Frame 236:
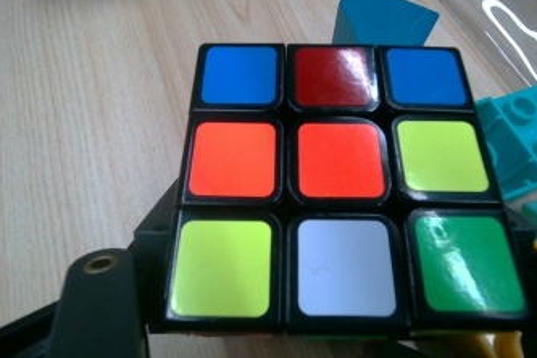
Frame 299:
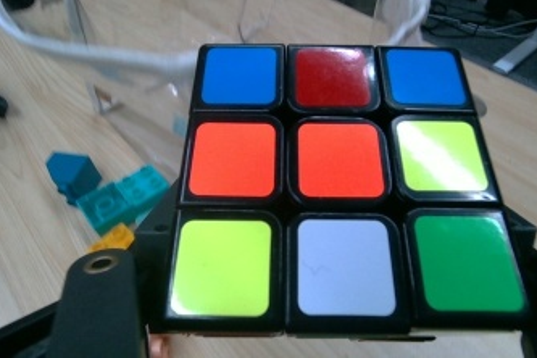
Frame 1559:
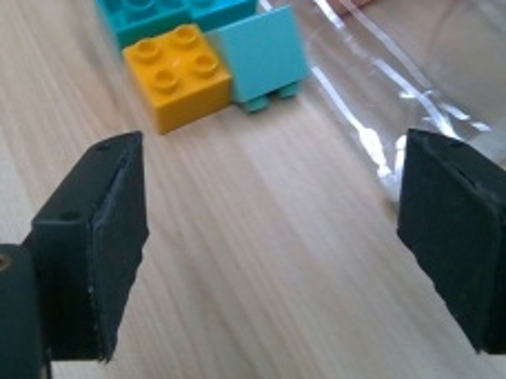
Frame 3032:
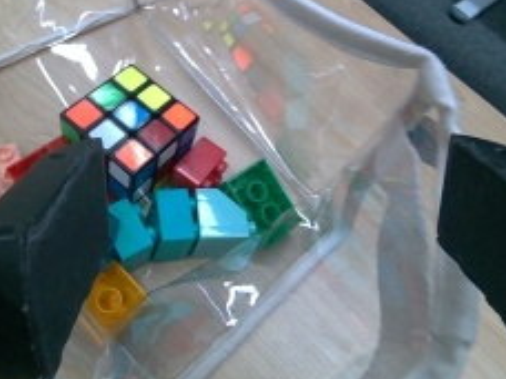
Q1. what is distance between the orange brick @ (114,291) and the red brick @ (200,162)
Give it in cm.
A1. 8.8 cm

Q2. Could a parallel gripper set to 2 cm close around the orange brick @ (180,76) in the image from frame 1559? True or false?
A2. false

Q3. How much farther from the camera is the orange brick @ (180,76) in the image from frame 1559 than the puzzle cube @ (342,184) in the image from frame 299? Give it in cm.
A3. 11.1 cm

